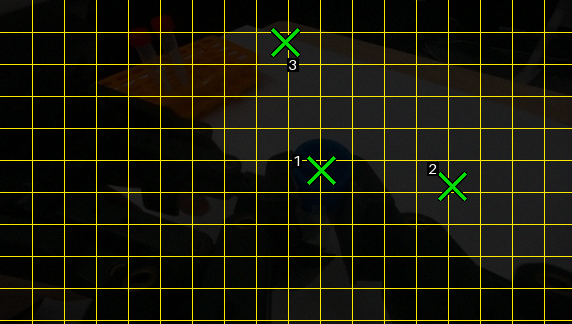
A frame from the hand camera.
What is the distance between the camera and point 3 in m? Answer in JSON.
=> {"result_m": 0.520}
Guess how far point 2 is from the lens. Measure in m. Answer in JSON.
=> {"result_m": 0.268}
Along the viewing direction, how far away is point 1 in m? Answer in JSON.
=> {"result_m": 0.103}
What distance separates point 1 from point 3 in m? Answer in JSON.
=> {"result_m": 0.471}
